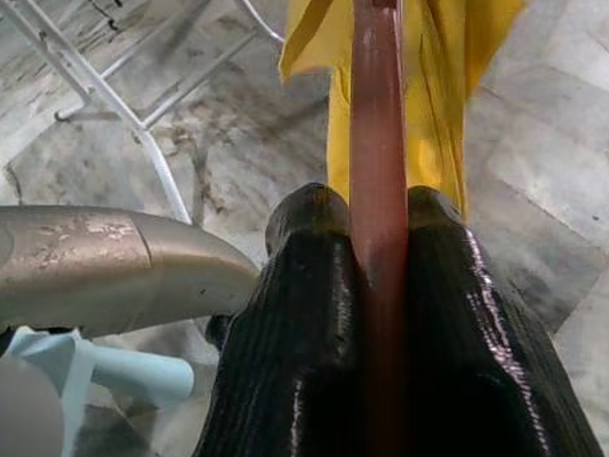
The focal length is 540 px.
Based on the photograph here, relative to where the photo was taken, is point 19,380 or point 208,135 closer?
point 19,380

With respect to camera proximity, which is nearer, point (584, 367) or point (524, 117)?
point (584, 367)

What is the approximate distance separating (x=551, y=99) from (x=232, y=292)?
76.7 centimetres

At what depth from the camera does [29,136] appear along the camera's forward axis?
4.505 ft

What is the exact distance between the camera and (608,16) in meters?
1.017

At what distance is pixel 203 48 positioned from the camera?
52.32 inches

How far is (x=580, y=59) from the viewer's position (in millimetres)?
994

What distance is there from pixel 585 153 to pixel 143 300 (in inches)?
31.60

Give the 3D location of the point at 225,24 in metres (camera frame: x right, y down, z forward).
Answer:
(-0.197, -0.512, 1.345)

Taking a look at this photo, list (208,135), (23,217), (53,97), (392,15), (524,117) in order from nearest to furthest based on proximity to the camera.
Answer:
(392,15)
(23,217)
(524,117)
(208,135)
(53,97)

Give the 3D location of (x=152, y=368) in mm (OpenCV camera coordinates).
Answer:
(-238, 220, 881)

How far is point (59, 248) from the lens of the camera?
38.0cm

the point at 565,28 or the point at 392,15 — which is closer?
the point at 392,15

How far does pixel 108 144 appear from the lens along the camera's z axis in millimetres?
1272

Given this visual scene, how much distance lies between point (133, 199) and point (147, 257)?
2.598 feet

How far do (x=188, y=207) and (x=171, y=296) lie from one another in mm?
679

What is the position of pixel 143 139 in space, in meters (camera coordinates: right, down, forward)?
(-0.317, -0.177, 1.078)

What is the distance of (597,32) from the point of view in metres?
1.009

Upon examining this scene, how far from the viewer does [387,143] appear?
0.080 m

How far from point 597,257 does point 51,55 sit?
0.998 metres

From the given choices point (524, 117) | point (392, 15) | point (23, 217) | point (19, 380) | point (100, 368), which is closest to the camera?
point (392, 15)

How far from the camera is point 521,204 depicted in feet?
2.995

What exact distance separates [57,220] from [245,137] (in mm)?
785
